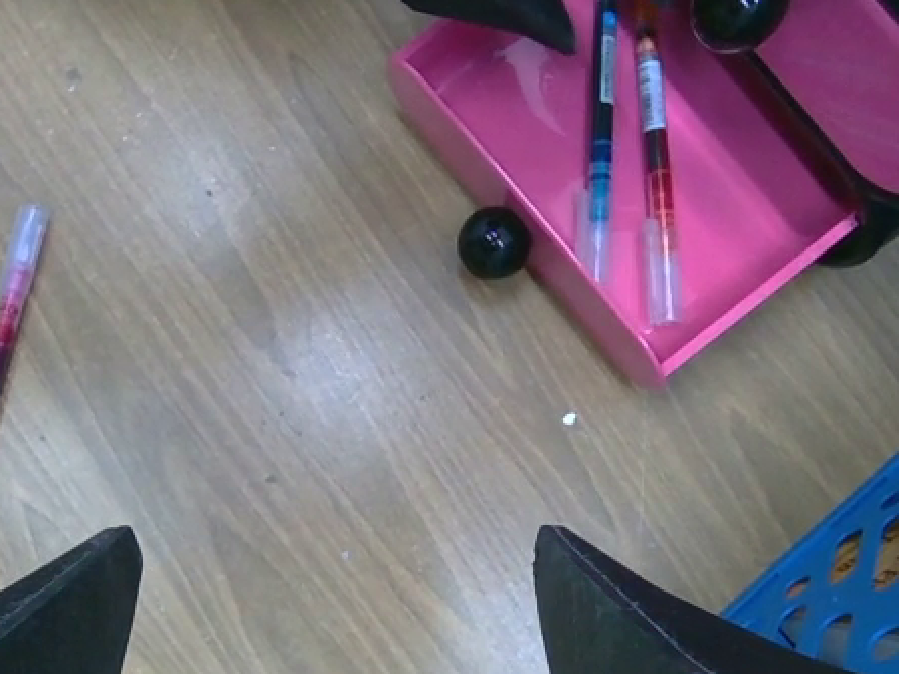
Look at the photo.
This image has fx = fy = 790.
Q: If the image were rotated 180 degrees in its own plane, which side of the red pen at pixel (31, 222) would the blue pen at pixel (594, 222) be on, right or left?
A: Left.
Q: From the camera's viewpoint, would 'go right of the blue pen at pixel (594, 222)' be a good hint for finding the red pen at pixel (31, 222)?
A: No.
